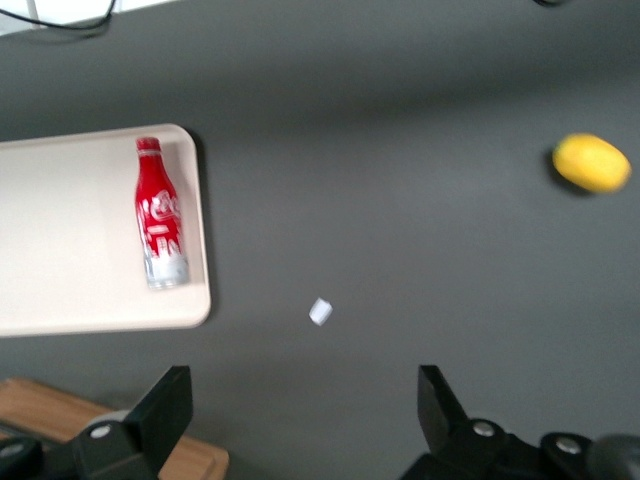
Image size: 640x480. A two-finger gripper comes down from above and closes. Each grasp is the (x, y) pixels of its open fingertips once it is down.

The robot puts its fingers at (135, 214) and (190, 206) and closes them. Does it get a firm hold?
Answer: Yes

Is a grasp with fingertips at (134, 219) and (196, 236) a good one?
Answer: Yes

